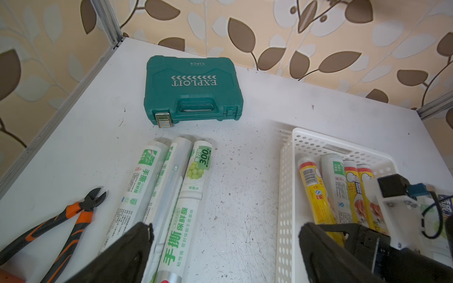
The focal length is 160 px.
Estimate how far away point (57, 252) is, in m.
0.267
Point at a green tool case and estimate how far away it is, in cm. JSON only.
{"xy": [192, 89], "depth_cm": 40.3}
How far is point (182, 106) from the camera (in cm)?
40.3
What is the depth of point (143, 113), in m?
0.415
